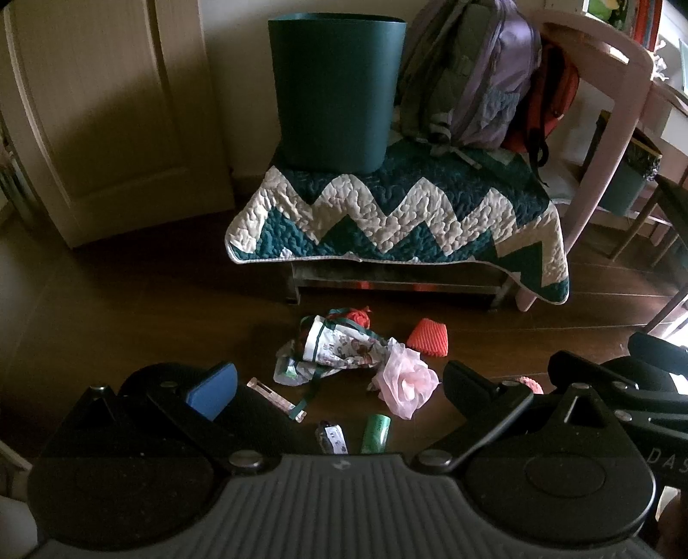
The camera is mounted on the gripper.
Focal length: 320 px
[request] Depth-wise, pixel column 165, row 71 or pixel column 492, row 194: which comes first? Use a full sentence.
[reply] Between pixel column 165, row 71 and pixel column 492, row 194, the one closer to the camera is pixel column 492, row 194.
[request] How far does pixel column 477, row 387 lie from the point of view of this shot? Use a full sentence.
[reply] The photo places pixel column 477, row 387 at a depth of 9.7 cm.
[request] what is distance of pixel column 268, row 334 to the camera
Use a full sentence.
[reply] In this image, the depth of pixel column 268, row 334 is roughly 76.9 cm.
